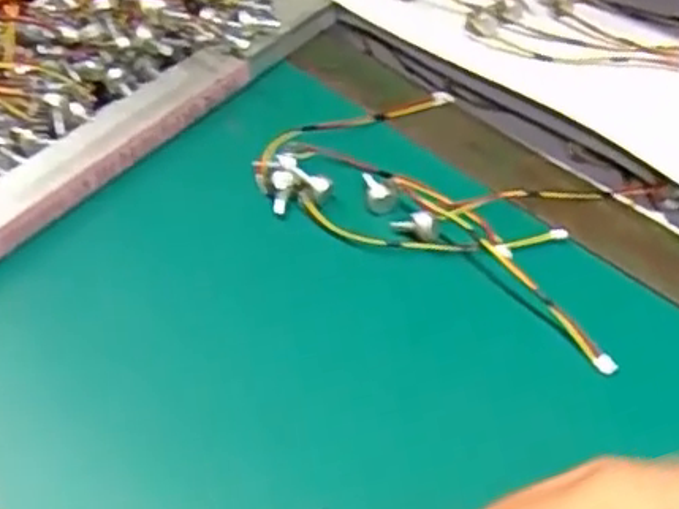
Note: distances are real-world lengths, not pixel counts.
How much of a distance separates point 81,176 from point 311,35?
0.215 metres

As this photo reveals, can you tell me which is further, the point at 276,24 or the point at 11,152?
the point at 276,24

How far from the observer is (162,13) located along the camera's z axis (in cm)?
56.7

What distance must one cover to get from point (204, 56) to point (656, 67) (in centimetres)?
29.2

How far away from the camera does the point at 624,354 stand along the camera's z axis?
0.470 m

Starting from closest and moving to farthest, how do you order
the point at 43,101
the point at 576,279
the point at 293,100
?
the point at 576,279 → the point at 43,101 → the point at 293,100

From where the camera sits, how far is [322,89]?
0.598 metres

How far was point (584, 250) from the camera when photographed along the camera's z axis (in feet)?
1.598

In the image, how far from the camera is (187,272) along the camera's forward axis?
1.640ft

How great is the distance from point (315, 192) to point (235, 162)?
0.175 feet

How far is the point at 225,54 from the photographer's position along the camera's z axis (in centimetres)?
57.7

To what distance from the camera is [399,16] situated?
633mm

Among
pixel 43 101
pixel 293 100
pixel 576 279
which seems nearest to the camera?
pixel 576 279

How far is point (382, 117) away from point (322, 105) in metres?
0.041

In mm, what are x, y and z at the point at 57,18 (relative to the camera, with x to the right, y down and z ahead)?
(-168, -143, 550)

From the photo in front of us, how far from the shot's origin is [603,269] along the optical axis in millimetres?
484

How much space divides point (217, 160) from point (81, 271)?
9.8cm

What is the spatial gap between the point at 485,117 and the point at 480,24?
0.215 ft

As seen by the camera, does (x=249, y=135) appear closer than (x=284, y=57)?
Yes

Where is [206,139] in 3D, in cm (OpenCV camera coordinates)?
(-7.9, -6.9, 54.3)

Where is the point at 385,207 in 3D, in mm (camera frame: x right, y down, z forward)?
(26, -26, 501)

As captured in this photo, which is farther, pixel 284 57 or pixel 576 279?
pixel 284 57

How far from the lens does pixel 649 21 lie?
0.602 m
